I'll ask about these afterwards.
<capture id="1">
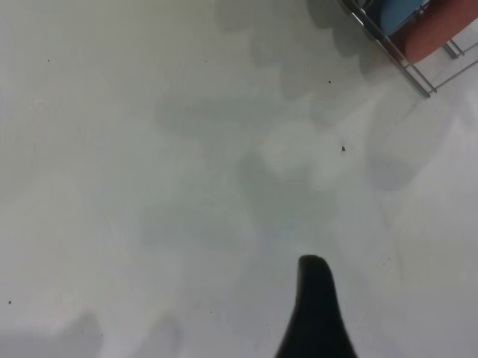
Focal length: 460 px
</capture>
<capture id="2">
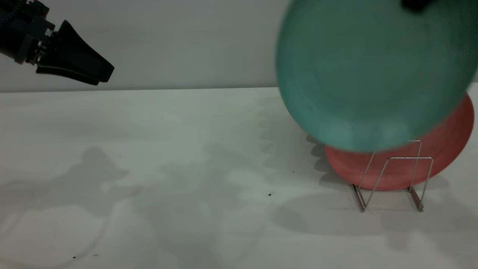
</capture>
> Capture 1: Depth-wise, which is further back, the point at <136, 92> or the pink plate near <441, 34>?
the pink plate near <441, 34>
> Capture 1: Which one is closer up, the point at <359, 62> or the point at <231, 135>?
the point at <231, 135>
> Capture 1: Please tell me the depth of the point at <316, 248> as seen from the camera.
35.3 cm
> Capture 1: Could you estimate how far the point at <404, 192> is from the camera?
41.6 cm
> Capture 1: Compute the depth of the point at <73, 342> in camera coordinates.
25.8 cm
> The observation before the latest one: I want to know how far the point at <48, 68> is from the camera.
30.0 cm
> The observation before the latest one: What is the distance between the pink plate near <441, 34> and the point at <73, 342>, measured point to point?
36.0 cm
